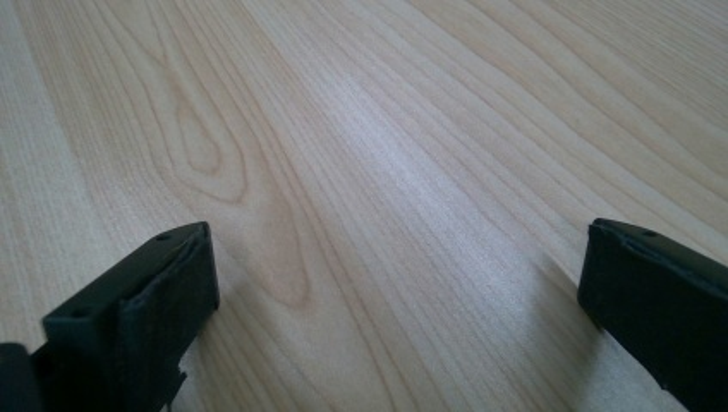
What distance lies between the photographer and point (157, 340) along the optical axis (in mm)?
58

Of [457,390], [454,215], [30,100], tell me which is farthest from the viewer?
[30,100]

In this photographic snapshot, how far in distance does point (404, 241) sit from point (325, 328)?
1.22 inches

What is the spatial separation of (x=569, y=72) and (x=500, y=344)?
99 millimetres

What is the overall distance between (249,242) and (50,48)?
114 mm

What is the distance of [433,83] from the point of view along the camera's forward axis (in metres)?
0.129

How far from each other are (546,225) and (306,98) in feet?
0.279

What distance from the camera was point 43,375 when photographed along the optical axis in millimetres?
46

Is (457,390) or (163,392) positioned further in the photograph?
(457,390)

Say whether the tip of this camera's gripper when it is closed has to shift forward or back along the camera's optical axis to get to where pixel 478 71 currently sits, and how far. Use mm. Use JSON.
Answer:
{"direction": "forward", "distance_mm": 20}

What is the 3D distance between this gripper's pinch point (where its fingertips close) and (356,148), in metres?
0.027

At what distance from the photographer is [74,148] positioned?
117 mm

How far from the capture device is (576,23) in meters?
0.144

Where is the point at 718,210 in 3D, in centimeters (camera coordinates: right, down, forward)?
(10.2, 0.1, 10.7)

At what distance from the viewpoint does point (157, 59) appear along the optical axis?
0.135 metres

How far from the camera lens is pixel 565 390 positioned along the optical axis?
0.086 meters

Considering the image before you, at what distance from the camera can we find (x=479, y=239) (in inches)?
4.06

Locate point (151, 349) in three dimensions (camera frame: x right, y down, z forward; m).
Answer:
(-0.032, 0.022, 0.057)

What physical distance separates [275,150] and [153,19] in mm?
83

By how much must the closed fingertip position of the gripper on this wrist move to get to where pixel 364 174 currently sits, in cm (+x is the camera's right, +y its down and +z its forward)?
(-0.8, -1.6, 0.0)

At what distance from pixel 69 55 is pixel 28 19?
30 mm

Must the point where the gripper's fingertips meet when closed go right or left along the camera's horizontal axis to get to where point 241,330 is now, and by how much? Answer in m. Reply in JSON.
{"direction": "left", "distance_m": 0.039}

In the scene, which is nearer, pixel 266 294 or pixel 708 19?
pixel 266 294

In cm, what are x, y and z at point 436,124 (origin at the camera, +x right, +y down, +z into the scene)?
(2.4, -2.6, 12.1)

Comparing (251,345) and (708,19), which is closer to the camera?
(251,345)

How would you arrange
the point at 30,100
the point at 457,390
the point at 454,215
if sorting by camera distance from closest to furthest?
the point at 457,390, the point at 454,215, the point at 30,100

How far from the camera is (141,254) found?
65 mm
